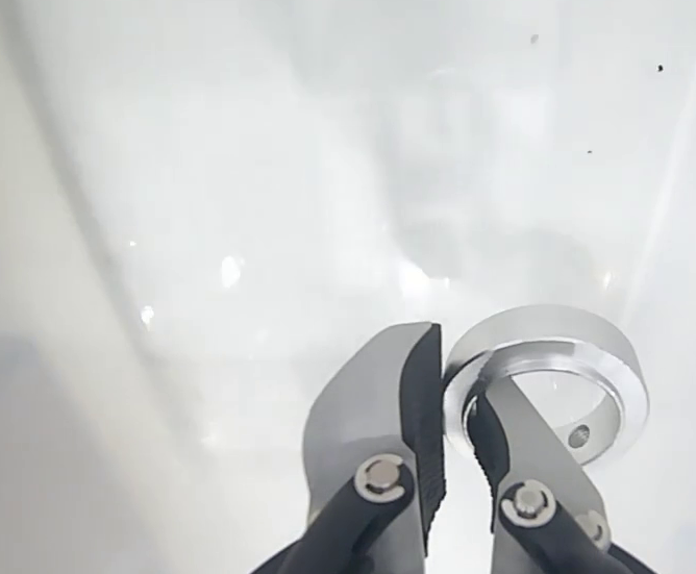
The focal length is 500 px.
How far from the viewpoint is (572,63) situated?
0.128m

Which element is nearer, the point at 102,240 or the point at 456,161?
the point at 456,161

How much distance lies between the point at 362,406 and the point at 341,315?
0.260 feet

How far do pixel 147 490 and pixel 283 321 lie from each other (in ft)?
0.440

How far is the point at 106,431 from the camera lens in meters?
0.234

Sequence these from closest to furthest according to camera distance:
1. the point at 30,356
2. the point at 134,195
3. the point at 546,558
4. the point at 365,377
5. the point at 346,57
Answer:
the point at 546,558 < the point at 365,377 < the point at 346,57 < the point at 134,195 < the point at 30,356

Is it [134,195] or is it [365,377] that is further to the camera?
[134,195]

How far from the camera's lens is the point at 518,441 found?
9.9cm

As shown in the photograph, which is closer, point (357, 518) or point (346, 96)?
point (357, 518)

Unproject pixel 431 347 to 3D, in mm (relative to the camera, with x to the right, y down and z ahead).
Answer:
(20, 15, 122)

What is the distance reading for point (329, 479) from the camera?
0.092 metres

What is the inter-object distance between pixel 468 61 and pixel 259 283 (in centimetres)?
9.4

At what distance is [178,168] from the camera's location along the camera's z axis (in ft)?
0.540

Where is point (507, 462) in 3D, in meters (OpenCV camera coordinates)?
(0.032, 0.036, 0.096)

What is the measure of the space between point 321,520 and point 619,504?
19.5 centimetres

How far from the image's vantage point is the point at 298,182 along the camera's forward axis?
159 millimetres

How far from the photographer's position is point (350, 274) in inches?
6.71

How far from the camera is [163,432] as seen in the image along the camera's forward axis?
227mm

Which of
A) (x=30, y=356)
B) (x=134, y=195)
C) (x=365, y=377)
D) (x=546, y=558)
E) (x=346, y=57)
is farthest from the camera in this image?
(x=30, y=356)

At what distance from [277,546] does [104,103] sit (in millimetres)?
216

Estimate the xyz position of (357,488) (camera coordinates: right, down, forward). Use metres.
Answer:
(0.001, 0.034, 0.083)

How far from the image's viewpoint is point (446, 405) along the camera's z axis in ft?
0.421

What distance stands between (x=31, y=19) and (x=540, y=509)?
17.2cm
